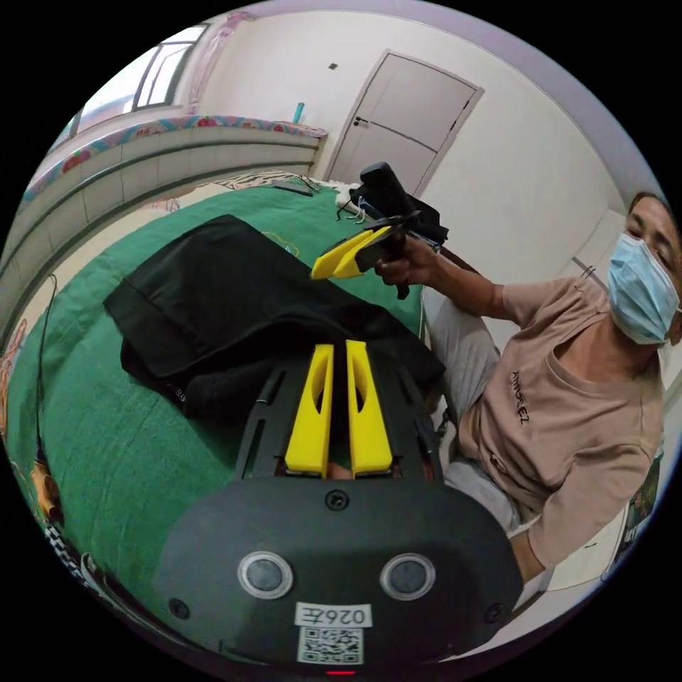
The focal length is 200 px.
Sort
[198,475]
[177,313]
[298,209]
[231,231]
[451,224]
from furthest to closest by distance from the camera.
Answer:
[451,224], [298,209], [231,231], [177,313], [198,475]

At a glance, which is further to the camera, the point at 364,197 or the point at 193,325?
the point at 364,197

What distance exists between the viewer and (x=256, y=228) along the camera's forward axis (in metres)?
0.504

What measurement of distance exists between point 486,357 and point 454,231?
2.548 metres

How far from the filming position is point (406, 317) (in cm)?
49.7

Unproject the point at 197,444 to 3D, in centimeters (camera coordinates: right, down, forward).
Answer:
(-18.9, 12.4, 19.8)

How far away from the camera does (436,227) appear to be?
85.5cm

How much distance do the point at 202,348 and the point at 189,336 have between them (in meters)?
0.034

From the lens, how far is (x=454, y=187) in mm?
1761

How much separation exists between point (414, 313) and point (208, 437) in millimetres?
524

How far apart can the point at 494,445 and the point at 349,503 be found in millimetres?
480

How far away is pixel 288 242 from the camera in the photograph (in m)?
0.508

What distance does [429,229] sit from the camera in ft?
2.652

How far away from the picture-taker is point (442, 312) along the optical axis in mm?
526

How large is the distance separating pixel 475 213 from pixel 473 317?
252.0cm

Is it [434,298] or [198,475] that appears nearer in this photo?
[198,475]

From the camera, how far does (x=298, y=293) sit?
0.399m

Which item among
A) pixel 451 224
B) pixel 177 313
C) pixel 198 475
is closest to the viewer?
pixel 198 475

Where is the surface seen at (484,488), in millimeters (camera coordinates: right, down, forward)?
(317, 317, 316)

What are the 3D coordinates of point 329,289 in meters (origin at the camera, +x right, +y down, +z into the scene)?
(-0.032, -0.132, 0.440)

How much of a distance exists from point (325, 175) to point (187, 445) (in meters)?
3.149

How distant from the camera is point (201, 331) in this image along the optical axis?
0.269m

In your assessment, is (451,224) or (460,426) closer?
(460,426)
